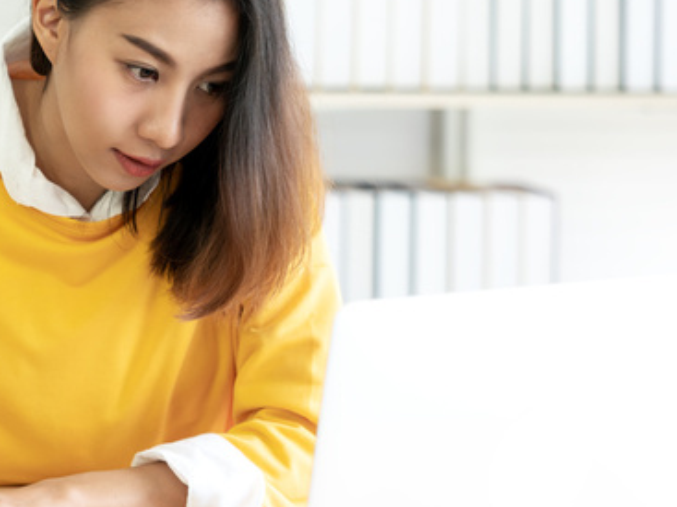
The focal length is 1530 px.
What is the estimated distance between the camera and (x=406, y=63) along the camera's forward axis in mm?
2469

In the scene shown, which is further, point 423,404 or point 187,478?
point 187,478

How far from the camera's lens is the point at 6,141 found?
1.46 m

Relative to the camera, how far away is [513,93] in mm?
2499

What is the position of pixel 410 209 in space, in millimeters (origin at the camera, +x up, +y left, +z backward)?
(72, -117, -2498)

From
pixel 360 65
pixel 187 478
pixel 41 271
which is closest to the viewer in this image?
pixel 187 478

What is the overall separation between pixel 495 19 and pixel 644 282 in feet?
5.06

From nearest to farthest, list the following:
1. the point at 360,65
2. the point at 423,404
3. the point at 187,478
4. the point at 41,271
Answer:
the point at 423,404 → the point at 187,478 → the point at 41,271 → the point at 360,65

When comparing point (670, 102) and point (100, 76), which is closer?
point (100, 76)

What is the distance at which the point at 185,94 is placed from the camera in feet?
4.44

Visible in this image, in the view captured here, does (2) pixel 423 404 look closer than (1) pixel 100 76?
Yes

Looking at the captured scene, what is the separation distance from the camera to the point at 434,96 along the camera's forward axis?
2427mm

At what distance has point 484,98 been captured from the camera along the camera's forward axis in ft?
8.02

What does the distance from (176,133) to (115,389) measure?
0.27 m

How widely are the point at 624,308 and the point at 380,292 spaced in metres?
1.54

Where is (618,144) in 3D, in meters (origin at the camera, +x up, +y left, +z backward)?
(0.20, -0.52, -2.81)

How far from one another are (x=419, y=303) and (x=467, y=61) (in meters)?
1.62

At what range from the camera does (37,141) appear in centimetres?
149

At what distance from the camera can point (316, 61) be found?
2.44 meters

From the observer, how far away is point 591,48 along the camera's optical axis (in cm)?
251

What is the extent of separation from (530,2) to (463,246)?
413 mm

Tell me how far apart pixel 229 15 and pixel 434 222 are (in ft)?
3.93

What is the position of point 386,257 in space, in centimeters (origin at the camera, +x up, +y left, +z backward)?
(-1, -8, -250)
